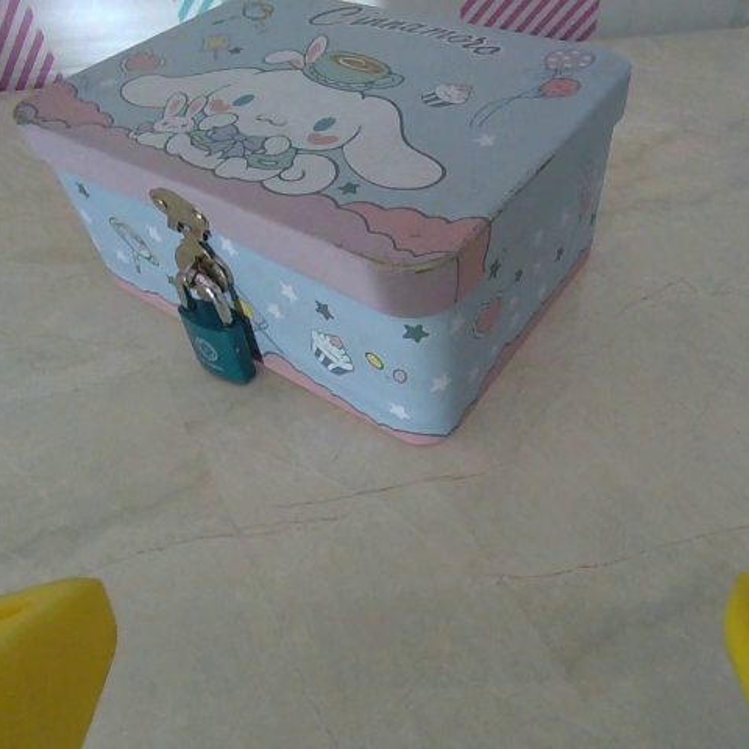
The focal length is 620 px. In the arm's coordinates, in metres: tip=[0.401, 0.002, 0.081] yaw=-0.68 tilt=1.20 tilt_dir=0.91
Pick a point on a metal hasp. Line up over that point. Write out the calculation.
Metal hasp: at (188, 233)
Going straight down, the gripper lands at: (433, 725)
Offset right in the picture ≈ -0.068 m
Offset up in the picture ≈ 0.120 m
Picture right, in the arm's axes = (cos(yaw), sin(yaw)) = (cos(-0.68), sin(-0.68)) = (0.778, -0.629)
Picture up, in the arm's axes = (-sin(yaw), cos(yaw)) = (0.629, 0.778)
Move = offset right · picture right + offset up · picture up = -0.068 · (0.778, -0.629) + 0.120 · (0.629, 0.778) = (0.023, 0.136) m
Goal = tip + move = (0.401, 0.002) + (0.023, 0.136) = (0.424, 0.138) m
Distance to move = √(0.023² + 0.136²) = 0.138 m
Already lined up (within 0.02 m)? 0.138 ≥ 0.02, so no
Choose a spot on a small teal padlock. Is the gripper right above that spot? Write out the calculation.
Small teal padlock: at (217, 340)
Going straight down, the gripper lands at: (433, 725)
Offset right in the picture ≈ -0.067 m
Offset up in the picture ≈ 0.110 m
Picture right, in the arm's axes = (cos(yaw), sin(yaw)) = (cos(-0.68), sin(-0.68)) = (0.778, -0.629)
Picture up, in the arm's axes = (-sin(yaw), cos(yaw)) = (0.629, 0.778)
Move = offset right · picture right + offset up · picture up = -0.067 · (0.778, -0.629) + 0.110 · (0.629, 0.778) = (0.017, 0.128) m
Goal = tip + move = (0.401, 0.002) + (0.017, 0.128) = (0.418, 0.130) m
Distance to move = √(0.017² + 0.128²) = 0.129 m
Lined up (within 0.02 m)? 0.129 ≥ 0.02, so no
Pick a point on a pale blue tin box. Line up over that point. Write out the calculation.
Pale blue tin box: at (431, 234)
Going straight down, the gripper lands at: (433, 725)
Offset right in the picture ≈ 0.006 m
Offset up in the picture ≈ 0.088 m
Picture right, in the arm's axes = (cos(yaw), sin(yaw)) = (cos(-0.68), sin(-0.68)) = (0.778, -0.629)
Picture up, in the arm's axes = (-sin(yaw), cos(yaw)) = (0.629, 0.778)
Move = offset right · picture right + offset up · picture up = 0.006 · (0.778, -0.629) + 0.088 · (0.629, 0.778) = (0.060, 0.065) m
Goal = tip + move = (0.401, 0.002) + (0.060, 0.065) = (0.461, 0.067) m
Distance to move = √(0.060² + 0.065²) = 0.088 m
Already lined up (within 0.02 m)? 0.088 ≥ 0.02, so no
